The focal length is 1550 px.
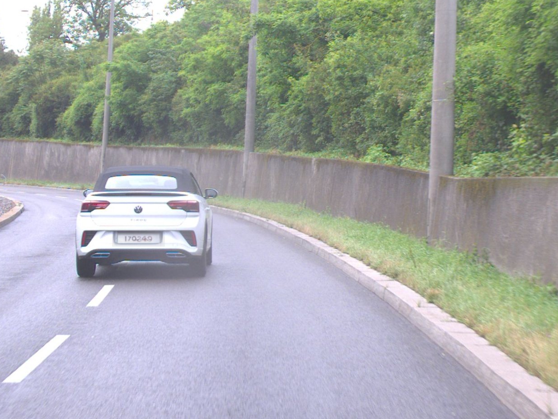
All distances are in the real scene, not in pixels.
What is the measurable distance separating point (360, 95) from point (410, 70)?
5.21 metres

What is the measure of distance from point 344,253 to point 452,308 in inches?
391

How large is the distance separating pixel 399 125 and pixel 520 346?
89.4ft

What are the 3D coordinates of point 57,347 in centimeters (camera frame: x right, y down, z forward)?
(-182, 113, 1283)

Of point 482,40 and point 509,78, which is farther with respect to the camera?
point 482,40

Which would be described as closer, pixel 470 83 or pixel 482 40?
pixel 470 83

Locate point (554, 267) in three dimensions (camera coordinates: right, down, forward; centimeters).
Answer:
(291, 61, 1637)

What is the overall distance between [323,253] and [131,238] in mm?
7151

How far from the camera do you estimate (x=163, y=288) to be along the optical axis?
19.0 m

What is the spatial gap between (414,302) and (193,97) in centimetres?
6268

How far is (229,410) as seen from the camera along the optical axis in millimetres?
9581

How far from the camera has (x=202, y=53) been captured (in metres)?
72.5

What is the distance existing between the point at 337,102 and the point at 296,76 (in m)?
7.45

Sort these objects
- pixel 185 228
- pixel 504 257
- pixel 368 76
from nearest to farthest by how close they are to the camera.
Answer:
pixel 504 257 < pixel 185 228 < pixel 368 76

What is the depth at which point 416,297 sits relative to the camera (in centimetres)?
1633

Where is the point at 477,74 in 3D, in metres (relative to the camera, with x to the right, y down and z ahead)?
(3.15, -2.12, 24.46)

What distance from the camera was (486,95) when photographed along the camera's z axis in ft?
83.7

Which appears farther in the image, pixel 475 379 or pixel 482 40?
pixel 482 40

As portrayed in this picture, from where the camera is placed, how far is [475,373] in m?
11.3

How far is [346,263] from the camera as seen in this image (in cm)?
2393

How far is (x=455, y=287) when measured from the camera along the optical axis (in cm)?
1556

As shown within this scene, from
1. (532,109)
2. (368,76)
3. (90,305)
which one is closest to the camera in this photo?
(90,305)

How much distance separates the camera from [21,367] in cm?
1158
